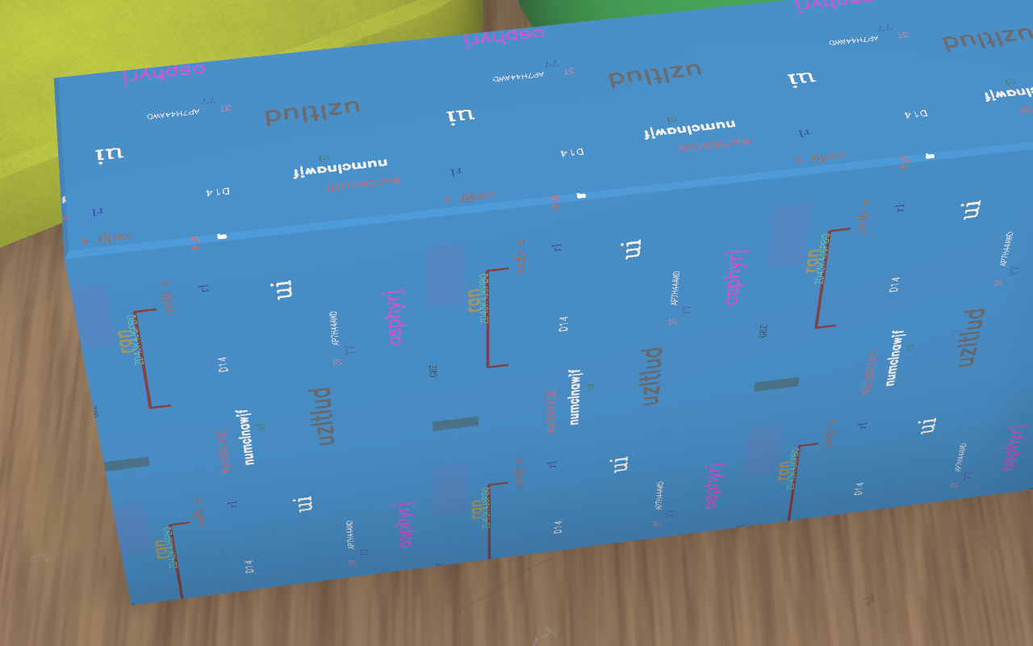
Estimate how far from the lens the surface at x=509, y=349 is. Measure in cm. Number only. -> 40.9
how far the surface at x=509, y=349 from the surface at x=2, y=341
Measure in cm. Number only. -> 12.4
dist the surface at x=737, y=245 to the surface at x=138, y=273, in cm? Number only. -> 9.3
How far away does the surface at x=737, y=245 sit from the point where this was shot, in cm? Number only. -> 39.9
From the camera, how far is the surface at x=922, y=387, in cm? Number only. -> 43.4
What depth does the camera see the surface at x=2, y=341 at, in cm? Number only. -> 48.6
Please tell me the depth of the surface at x=88, y=403 as seen from the camera. Measure in cm. Number only. -> 47.6
the surface at x=138, y=273 further than 48 centimetres from cam -> No
